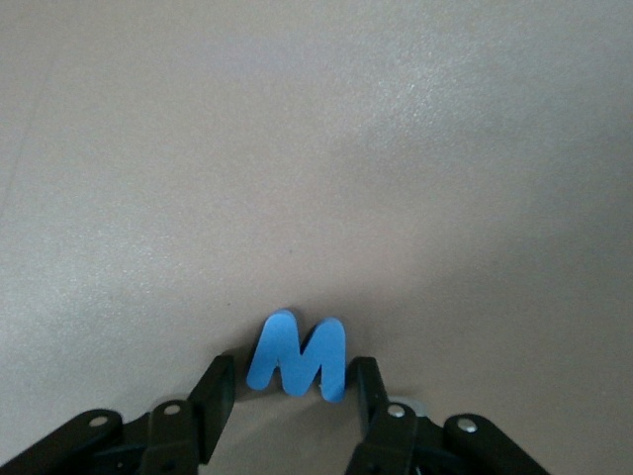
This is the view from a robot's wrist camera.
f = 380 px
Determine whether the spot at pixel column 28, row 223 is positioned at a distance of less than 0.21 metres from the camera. Yes
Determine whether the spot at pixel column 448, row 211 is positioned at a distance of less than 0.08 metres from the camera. No
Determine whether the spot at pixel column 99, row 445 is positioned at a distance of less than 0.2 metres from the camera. Yes
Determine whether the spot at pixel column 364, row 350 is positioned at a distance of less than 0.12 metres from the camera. No
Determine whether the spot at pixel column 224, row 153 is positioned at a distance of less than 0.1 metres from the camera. No
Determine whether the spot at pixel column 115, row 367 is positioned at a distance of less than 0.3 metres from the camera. Yes
